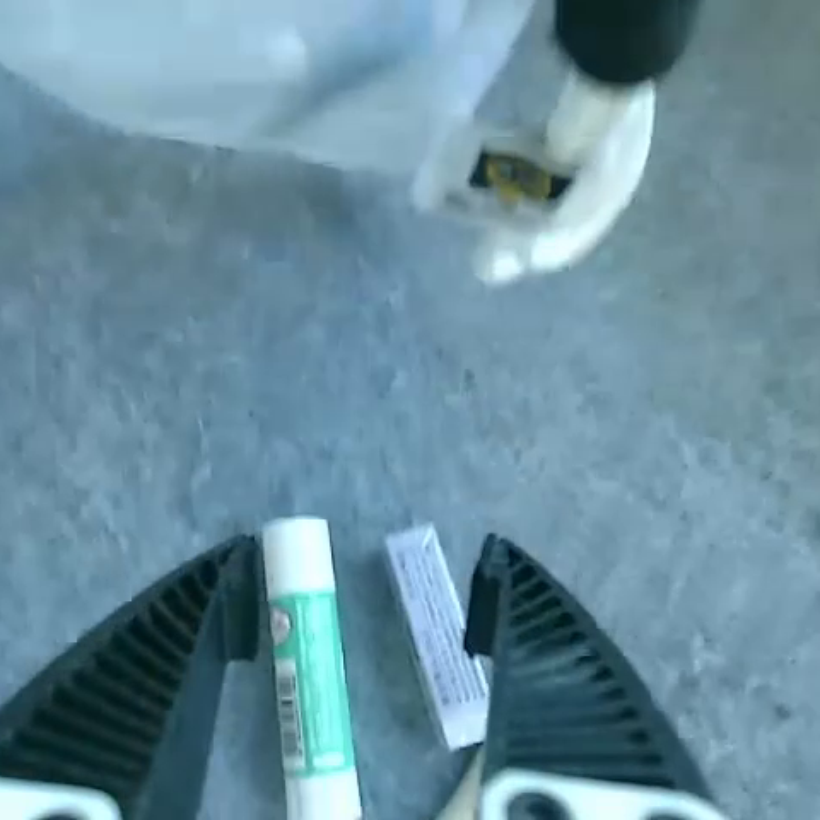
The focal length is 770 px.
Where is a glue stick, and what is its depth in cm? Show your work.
Pixel: (308, 661)
Endpoints: (275, 673), (341, 666)
Size in pixels = sqrt((341 - 275)^2 + (673 - 666)^2) = 66 px
True size ≈ 1.8 cm
Depth = focal length * true size / size in pixels = 770 * 1.8 / 66 = 21.0 cm
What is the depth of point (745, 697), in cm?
22.2
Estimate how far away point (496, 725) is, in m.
0.085
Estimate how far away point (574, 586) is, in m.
0.234
